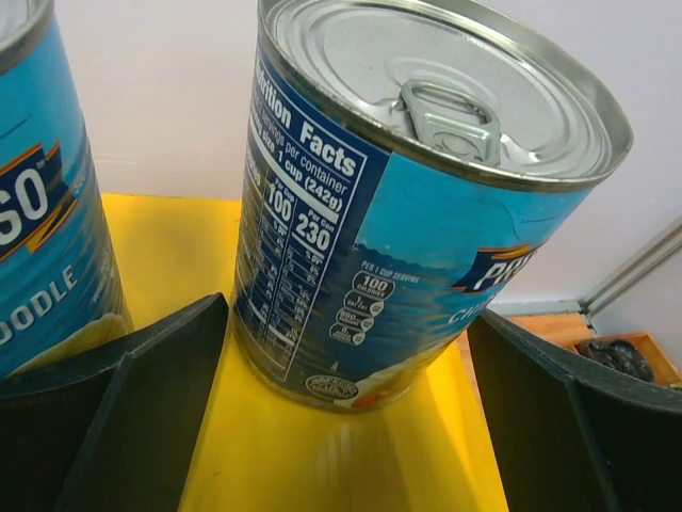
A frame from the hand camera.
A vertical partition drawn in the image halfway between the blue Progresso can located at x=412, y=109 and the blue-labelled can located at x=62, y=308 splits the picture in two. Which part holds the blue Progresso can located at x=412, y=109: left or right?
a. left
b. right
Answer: b
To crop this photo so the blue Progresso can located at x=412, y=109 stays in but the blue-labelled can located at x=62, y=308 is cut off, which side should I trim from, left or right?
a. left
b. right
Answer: a
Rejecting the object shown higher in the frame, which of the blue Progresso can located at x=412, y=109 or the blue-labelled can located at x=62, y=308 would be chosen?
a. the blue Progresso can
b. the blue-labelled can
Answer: b
